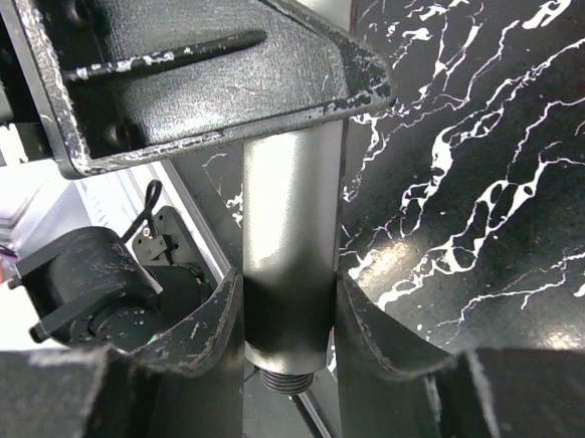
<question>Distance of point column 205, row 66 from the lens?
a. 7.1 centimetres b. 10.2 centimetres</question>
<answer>b</answer>
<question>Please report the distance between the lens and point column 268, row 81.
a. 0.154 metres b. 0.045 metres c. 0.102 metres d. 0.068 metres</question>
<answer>c</answer>
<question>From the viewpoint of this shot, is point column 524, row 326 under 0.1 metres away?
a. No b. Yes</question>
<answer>a</answer>
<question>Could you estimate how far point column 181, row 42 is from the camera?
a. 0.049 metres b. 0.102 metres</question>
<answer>b</answer>
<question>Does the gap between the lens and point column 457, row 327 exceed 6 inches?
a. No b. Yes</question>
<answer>b</answer>
